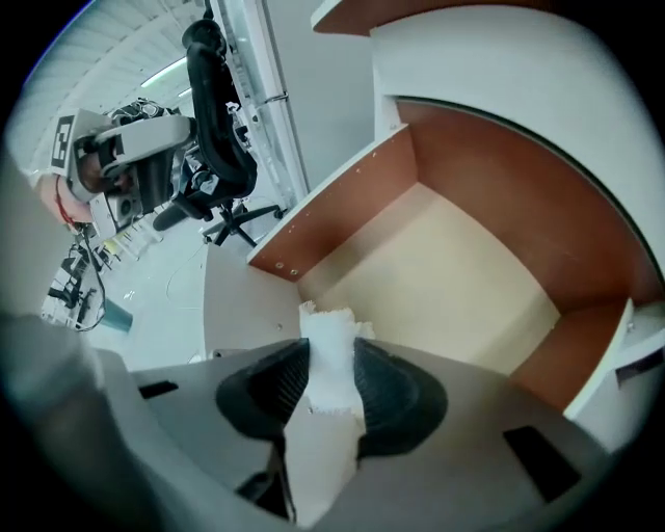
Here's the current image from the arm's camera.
The distance from the camera to the spot at [415, 136] comes out to fifteen centimetres.
Measured from the camera, the open drawer seen at [446, 271] is sixteen centimetres away.
The camera sees the spot at [431, 244] at a depth of eighteen centimetres.
In this photo, of the spot at [446, 181] and the spot at [202, 204], the one closer to the camera is the spot at [446, 181].
The range from the camera to the spot at [307, 123] is thirty-eight centimetres.
The nearer to the camera, of the spot at [367, 156] and the spot at [335, 162], is the spot at [367, 156].
